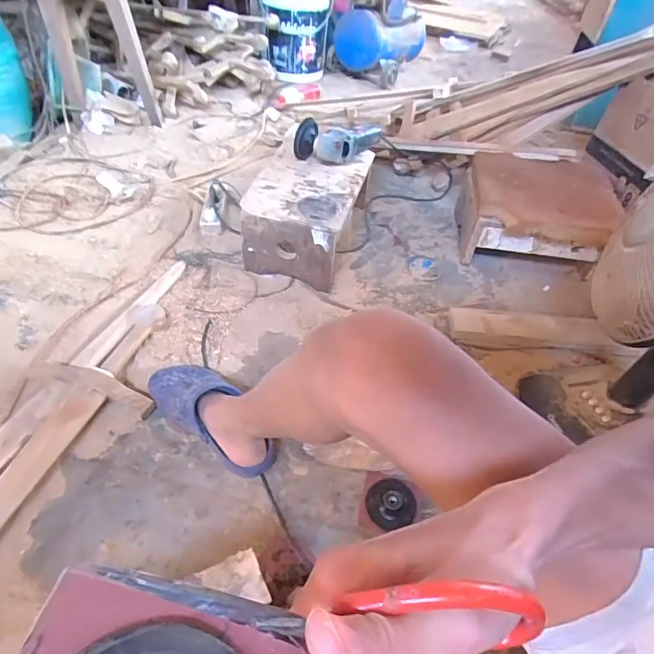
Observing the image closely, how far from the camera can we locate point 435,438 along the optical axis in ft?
0.961

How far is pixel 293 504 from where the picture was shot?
744 mm

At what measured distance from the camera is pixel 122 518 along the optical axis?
27.88 inches

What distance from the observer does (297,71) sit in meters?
2.013

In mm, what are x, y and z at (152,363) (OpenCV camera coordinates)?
(-349, 72, 898)

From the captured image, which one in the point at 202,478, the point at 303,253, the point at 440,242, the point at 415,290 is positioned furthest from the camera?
the point at 440,242

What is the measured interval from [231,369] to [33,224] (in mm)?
718

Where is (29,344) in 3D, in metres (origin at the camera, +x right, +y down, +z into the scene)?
(-0.604, 0.036, 0.910)

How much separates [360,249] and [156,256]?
0.523 m

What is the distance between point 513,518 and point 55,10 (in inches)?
67.11

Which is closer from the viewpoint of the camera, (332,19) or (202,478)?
(202,478)

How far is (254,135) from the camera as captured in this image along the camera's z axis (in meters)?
1.604

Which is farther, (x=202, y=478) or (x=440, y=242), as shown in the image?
(x=440, y=242)

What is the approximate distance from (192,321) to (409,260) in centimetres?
58.1

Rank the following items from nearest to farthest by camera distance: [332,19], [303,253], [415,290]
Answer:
[303,253], [415,290], [332,19]

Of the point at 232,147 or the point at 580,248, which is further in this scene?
the point at 232,147

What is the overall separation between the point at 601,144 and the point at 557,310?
0.511m

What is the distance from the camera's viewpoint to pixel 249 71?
171.5 cm

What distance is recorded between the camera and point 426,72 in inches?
91.47

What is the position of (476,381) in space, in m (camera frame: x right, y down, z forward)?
(0.104, 0.038, 0.311)

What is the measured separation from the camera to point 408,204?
137.2 cm

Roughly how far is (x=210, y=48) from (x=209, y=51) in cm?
1.1

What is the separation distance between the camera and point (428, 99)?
143.7cm
